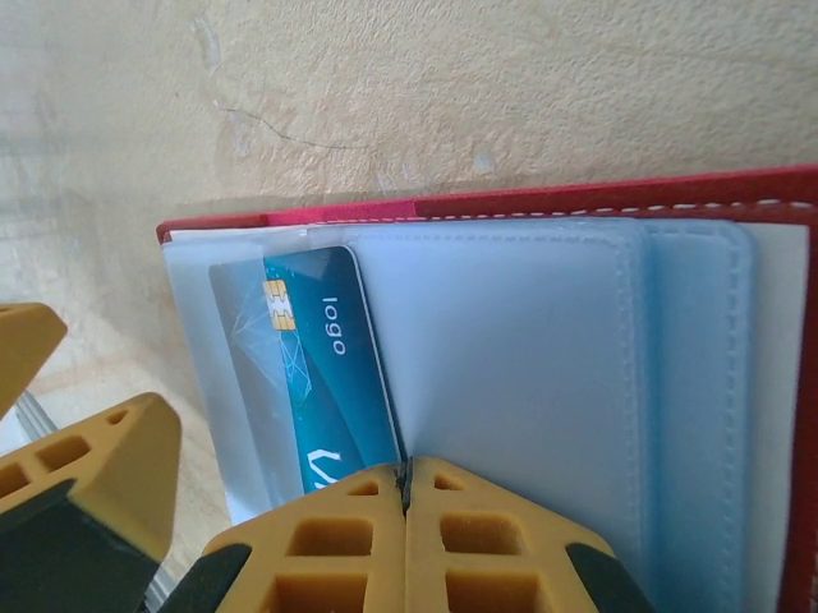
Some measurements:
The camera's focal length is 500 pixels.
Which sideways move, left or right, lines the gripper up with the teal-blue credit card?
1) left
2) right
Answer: 1) left
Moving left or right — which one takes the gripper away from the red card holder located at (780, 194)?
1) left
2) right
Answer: 1) left
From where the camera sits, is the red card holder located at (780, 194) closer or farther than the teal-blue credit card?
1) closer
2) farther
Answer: 1) closer
